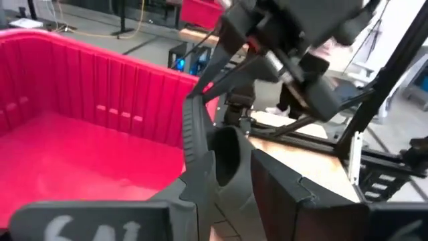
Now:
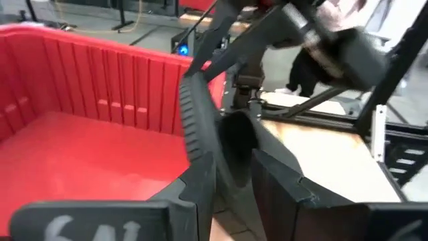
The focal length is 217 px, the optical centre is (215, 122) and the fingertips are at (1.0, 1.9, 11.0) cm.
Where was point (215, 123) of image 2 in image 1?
[206, 136]
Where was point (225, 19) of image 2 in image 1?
[222, 58]
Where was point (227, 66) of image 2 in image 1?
[222, 91]
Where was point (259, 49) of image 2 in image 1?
[248, 81]
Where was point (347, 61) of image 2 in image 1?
[310, 98]
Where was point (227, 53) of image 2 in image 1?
[223, 81]
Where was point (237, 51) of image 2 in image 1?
[231, 81]
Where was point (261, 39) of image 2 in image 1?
[249, 75]
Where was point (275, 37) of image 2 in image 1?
[259, 74]
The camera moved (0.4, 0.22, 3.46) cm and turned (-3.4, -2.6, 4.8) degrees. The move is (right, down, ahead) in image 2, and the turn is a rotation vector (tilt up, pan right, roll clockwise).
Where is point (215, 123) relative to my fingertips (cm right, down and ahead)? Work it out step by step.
In image 1: (206, 136)
Lens distortion: small
With the camera's turn undone = (206, 136) rotated by (3.4, 2.6, -4.8) degrees = (217, 123)
Shift in x = 217 - 215 = 2 px, too small to triangulate
Depth: about 14.1 cm
Right of the camera = (x - centre x) * depth / focal length = (215 - 215) * 14.1 / 217 = 0.0 cm
Down from the camera = (y - centre y) * depth / focal length = (123 - 122) * 14.1 / 217 = 0.1 cm
From the fingertips = (right, down, depth) - fingertips = (0.0, 0.1, 14.1) - (1.0, 1.9, 11.0) = (-1.0, -1.8, 3.1) cm
Would the fingertips close on that exact spot? no
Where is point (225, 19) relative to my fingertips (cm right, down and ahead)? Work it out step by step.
In image 1: (222, 58)
Lens distortion: small
With the camera's turn undone = (222, 58) rotated by (3.4, 2.6, -4.8) degrees = (226, 43)
Shift in y = 43 - 19 = 24 px
Pixels from centre = 43 - 122 = -79 px
Depth = (focal length * move down - pixels from centre * move ahead) / shift = (217 * 0.22 - (-79) * 3.46) / 24 = (47.74 - (-273.34)) / 24 = 321.08 / 24 = 13.4 cm
Right of the camera = (x - centre x) * depth / focal length = (225 - 215) * 13.4 / 217 = 0.6 cm
Down from the camera = (y - centre y) * depth / focal length = (19 - 122) * 13.4 / 217 = -6.4 cm
From the fingertips = (right, down, depth) - fingertips = (0.6, -6.4, 13.4) - (1.0, 1.9, 11.0) = (-0.4, -8.3, 2.4) cm
Would the fingertips close on that exact spot? no
